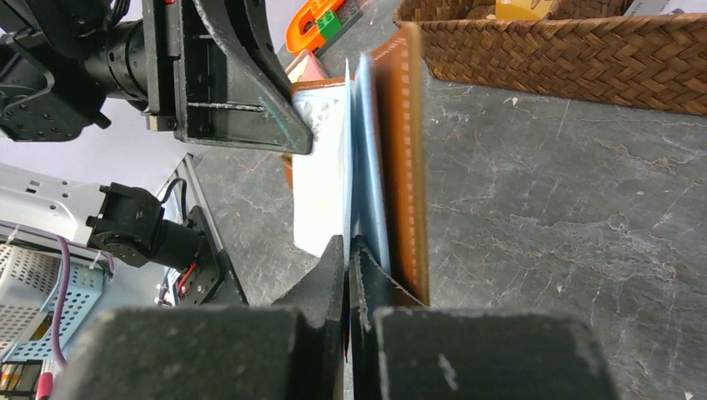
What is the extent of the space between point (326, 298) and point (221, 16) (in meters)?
0.192

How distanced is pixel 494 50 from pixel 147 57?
0.240 meters

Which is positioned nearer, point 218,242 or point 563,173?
point 563,173

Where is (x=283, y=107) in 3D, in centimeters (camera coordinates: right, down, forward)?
(-3.9, -5.3, 20.3)

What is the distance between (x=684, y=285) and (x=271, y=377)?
0.795 ft

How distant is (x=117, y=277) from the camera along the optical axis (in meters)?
0.731

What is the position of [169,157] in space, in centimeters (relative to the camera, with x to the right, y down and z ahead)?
(-38.9, -9.5, 76.8)

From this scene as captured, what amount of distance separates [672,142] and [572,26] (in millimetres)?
95

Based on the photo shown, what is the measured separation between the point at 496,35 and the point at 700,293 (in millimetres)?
196

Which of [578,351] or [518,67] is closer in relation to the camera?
[578,351]

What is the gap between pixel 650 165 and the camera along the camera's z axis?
22.0 centimetres

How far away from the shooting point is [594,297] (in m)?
0.211

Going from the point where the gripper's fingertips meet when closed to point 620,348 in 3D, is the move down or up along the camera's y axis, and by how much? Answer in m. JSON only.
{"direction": "down", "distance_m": 0.063}

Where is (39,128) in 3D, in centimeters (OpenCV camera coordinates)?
(-24.6, -5.7, 28.2)

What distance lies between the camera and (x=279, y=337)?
0.033 metres

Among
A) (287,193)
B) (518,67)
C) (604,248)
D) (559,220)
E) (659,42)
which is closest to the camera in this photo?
(659,42)

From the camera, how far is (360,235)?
0.116 metres

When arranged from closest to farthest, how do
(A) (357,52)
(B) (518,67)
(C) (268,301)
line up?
(B) (518,67) → (C) (268,301) → (A) (357,52)

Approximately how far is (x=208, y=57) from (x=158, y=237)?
1.139ft

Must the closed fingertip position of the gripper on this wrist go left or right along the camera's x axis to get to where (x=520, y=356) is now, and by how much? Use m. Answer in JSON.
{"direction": "right", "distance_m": 0.017}

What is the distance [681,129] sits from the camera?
21.7 cm

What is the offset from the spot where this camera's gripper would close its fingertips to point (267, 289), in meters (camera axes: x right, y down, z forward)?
(-0.094, 0.083, 0.259)

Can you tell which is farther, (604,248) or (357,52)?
(357,52)

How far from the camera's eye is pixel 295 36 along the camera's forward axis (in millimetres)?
587

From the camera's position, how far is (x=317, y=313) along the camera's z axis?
0.072 metres

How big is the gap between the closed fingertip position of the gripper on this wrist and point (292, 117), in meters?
0.088

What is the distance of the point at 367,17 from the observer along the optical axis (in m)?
0.517
